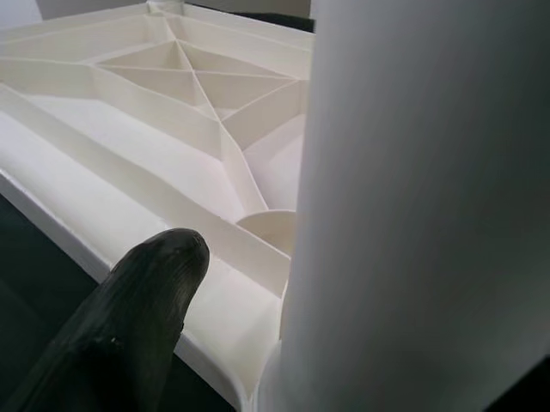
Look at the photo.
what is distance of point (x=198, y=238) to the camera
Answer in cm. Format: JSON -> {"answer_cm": 10}
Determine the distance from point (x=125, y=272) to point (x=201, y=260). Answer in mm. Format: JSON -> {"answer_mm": 23}
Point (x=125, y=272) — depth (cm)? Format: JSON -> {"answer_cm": 7}
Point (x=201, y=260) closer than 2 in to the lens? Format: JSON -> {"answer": false}
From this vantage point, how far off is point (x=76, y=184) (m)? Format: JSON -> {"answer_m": 0.18}
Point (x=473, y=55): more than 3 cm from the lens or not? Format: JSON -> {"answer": true}
